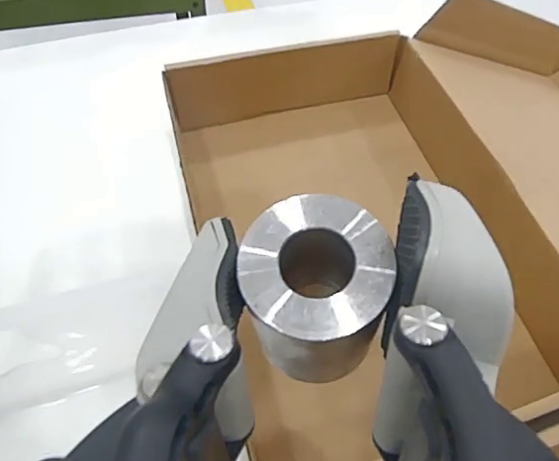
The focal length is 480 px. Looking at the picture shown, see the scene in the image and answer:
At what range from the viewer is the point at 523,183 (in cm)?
30.9

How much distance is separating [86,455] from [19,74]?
49.3 cm

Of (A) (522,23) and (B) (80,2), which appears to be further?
(B) (80,2)

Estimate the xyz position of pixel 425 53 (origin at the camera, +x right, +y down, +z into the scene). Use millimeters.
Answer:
(122, -152, 387)

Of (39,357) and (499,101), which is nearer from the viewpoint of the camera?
(39,357)

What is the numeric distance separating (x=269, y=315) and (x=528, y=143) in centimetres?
32.1

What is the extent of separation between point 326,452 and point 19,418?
0.612ft

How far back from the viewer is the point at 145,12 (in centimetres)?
85.2

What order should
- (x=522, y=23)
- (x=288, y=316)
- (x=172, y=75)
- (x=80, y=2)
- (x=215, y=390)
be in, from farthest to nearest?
(x=80, y=2) > (x=522, y=23) > (x=172, y=75) > (x=288, y=316) > (x=215, y=390)

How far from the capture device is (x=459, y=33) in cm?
40.5

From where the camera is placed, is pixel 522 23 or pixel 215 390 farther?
pixel 522 23

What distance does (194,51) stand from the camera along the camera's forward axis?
49.3 cm

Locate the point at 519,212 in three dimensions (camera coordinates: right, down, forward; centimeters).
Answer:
(16.0, -1.3, 30.2)

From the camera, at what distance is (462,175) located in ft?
1.171

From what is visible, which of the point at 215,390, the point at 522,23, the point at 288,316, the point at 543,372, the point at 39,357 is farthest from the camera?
the point at 522,23

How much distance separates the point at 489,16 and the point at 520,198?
202 millimetres

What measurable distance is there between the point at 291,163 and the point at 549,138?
220mm

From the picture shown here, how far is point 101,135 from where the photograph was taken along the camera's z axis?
1.418ft

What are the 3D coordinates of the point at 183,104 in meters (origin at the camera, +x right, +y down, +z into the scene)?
(-0.082, -0.106, 0.404)

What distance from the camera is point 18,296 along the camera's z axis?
349 millimetres

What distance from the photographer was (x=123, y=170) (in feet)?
1.341

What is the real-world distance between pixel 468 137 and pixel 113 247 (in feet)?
0.913

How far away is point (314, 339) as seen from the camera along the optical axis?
104mm
